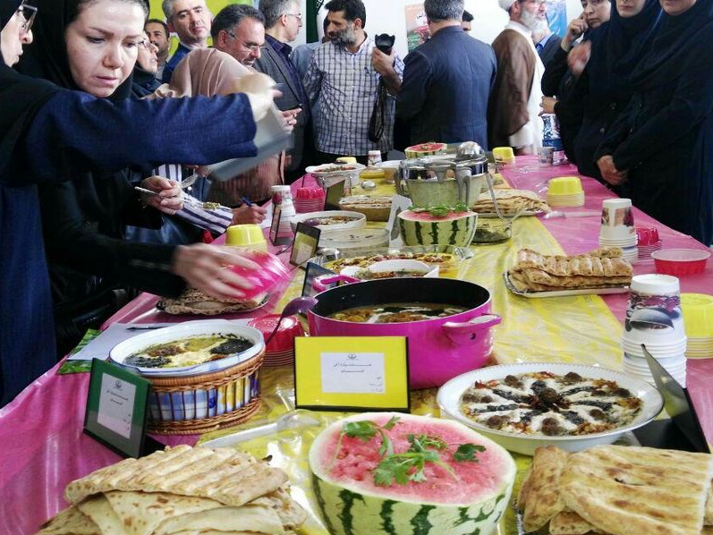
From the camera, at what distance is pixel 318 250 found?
7.31ft

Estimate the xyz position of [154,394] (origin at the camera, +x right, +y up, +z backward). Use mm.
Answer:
(-308, -194, -1124)

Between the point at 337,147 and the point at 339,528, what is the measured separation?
569 cm

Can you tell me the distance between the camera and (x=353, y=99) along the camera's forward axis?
20.0ft

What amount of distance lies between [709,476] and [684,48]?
3.21m

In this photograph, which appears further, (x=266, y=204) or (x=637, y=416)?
(x=266, y=204)

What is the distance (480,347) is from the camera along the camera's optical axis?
49.0 inches

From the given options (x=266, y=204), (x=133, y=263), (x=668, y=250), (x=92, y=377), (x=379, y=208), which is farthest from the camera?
(x=266, y=204)

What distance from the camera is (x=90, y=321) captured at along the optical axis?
2.23m

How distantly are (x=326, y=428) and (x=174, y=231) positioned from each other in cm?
192

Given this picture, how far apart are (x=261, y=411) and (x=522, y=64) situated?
212 inches

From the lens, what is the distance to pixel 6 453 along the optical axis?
1.21m

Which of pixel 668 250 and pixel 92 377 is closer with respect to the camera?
pixel 92 377

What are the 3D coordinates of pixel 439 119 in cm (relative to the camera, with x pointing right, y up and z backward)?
(61, 109, -550)

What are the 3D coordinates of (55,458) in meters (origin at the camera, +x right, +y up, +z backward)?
(-0.48, -0.30, -1.16)

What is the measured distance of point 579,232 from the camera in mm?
2625

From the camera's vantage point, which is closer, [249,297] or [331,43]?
[249,297]

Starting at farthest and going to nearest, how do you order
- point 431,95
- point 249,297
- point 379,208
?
1. point 431,95
2. point 379,208
3. point 249,297

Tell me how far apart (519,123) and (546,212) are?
3493 millimetres

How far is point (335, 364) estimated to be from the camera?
1159 mm

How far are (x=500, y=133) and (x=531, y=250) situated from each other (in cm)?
441

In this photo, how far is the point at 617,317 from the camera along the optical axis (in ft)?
5.56

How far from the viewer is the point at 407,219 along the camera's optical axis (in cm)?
214
